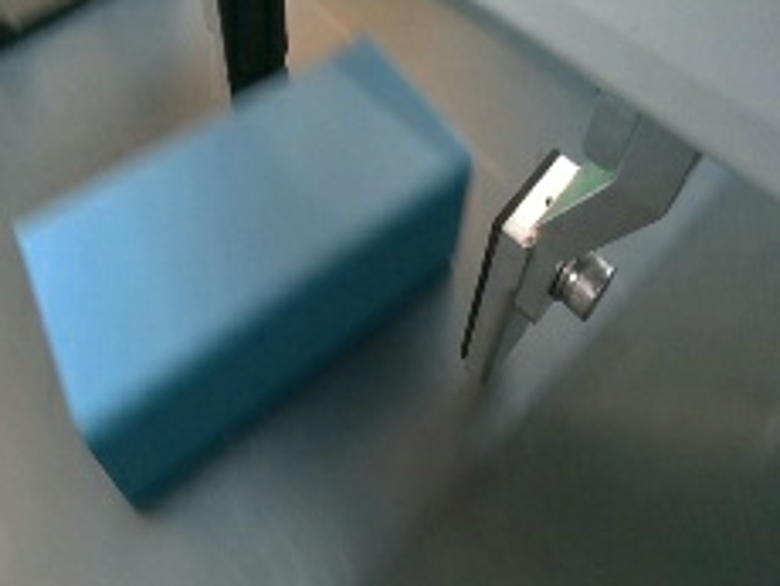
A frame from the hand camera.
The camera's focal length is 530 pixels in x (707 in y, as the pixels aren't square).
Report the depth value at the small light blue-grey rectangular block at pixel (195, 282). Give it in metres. 0.115
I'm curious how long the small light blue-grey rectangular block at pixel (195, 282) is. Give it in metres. 0.098
